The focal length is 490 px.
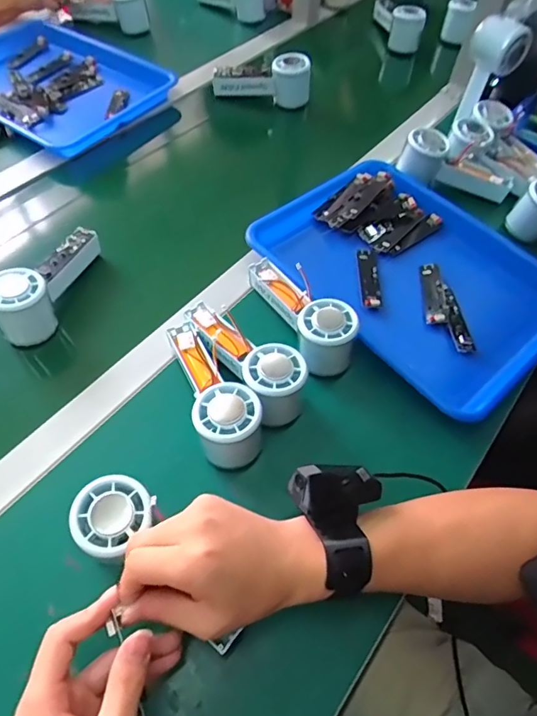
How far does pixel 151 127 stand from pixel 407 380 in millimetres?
614

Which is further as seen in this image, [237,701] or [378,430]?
[378,430]

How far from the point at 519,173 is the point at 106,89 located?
62.5 cm

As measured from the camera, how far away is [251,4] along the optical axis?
0.891m

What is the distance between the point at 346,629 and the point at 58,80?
2.826 feet

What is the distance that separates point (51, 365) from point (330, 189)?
40.9cm

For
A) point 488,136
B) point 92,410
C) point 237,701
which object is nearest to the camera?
point 237,701

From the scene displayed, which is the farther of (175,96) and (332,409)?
(175,96)

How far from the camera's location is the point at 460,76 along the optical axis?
0.744 m

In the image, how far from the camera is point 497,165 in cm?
63.9

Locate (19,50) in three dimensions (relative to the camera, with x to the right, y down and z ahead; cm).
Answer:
(-41.9, -51.8, 82.4)

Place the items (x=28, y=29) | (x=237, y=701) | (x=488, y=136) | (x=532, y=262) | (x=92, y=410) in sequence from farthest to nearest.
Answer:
1. (x=28, y=29)
2. (x=488, y=136)
3. (x=532, y=262)
4. (x=92, y=410)
5. (x=237, y=701)

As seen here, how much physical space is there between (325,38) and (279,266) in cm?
77.8

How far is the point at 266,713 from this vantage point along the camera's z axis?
1.171ft

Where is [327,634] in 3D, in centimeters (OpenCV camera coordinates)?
(4.5, 21.1, 37.0)

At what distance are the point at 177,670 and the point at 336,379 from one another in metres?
0.282

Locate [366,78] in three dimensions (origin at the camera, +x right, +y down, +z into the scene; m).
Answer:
(0.199, -0.563, 0.988)

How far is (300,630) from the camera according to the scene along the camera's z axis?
364mm

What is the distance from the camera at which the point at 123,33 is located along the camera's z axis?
881 mm

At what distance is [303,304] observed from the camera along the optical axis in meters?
0.496

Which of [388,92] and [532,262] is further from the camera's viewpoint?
[388,92]

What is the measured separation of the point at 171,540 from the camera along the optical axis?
0.309m

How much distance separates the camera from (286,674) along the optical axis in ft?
1.191
